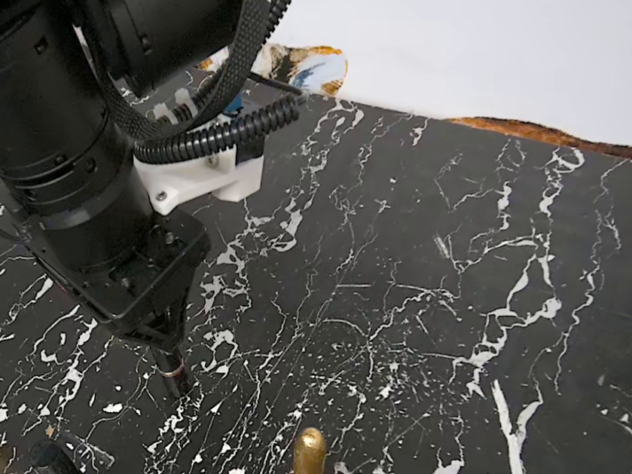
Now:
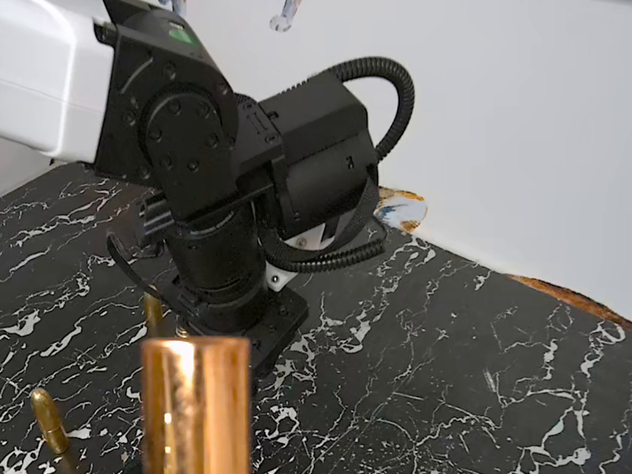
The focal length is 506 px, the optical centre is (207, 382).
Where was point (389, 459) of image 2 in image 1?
[342, 362]
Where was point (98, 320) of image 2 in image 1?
out of view
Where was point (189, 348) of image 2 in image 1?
moved
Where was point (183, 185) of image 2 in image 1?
moved
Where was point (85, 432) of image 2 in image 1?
[1, 413]
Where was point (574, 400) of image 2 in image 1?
[536, 246]
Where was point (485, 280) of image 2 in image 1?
[423, 131]
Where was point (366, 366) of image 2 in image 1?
[303, 263]
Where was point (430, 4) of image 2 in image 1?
out of view
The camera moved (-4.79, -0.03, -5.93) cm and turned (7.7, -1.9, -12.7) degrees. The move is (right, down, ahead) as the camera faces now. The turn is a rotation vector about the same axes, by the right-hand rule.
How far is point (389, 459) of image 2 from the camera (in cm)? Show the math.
In image 1: (342, 362)
Lens distortion: small
Without the rotation = (342, 362) rotated by (-7.7, 1.9, 12.7) degrees = (355, 462)
Disparity in x = 355 - 389 = -34 px
Pixels from centre = 355 - 207 = 148 px
Depth = (focal length · move right - pixels from centre · move ahead) / disparity = (506 · (-4.79) - 148 · (-5.93)) / (-34) = (-2423.74 - (-877.64)) / (-34) = -1546.1 / (-34) = 45.5 cm
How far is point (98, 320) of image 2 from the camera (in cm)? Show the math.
In image 1: out of view, so can't triangulate
Estimated depth ≈ 56.8 cm
